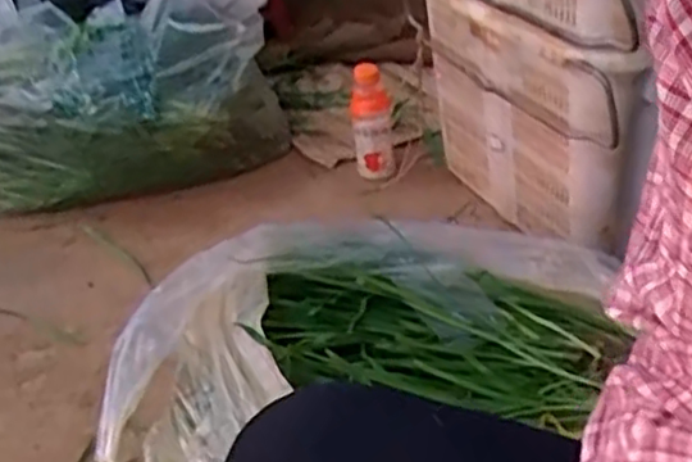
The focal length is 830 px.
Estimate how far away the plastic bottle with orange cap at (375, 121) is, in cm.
138.3
